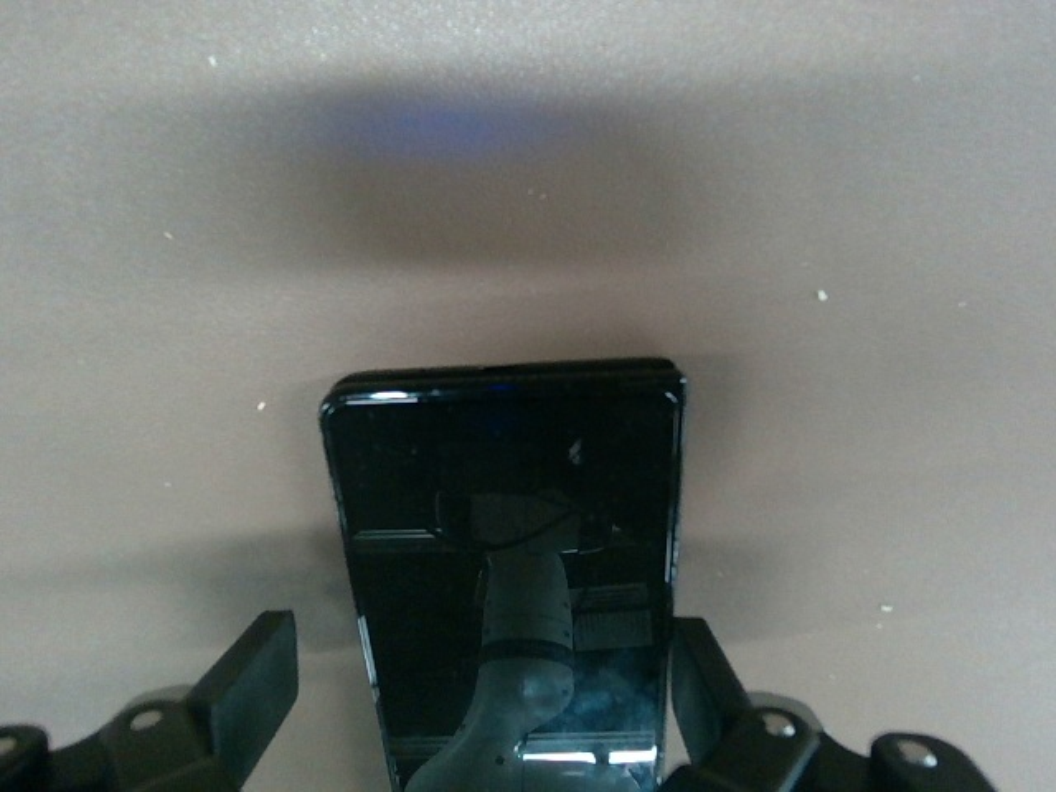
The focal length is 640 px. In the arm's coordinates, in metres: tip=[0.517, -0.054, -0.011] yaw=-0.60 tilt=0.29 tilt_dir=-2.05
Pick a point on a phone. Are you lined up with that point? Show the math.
Phone: at (464, 466)
Going straight down, the gripper lands at: (490, 630)
Error right in the image ≈ -0.002 m
Error up in the image ≈ 0.058 m
Image right, in the arm's axes = (cos(yaw), sin(yaw)) = (cos(-0.60), sin(-0.60)) = (0.825, -0.565)
Image up, in the arm's axes = (-sin(yaw), cos(yaw)) = (0.565, 0.825)
Move = error right * image right + error up * image up = -0.002 * (0.825, -0.565) + 0.058 * (0.565, 0.825) = (0.031, 0.049) m
Goal = tip + move = (0.517, -0.054) + (0.031, 0.049) = (0.548, -0.005) m
Distance to move = sqrt(0.031^2 + 0.049^2) = 0.058 m
Lined up (within 0.02 m)? 0.058 >= 0.02, so no
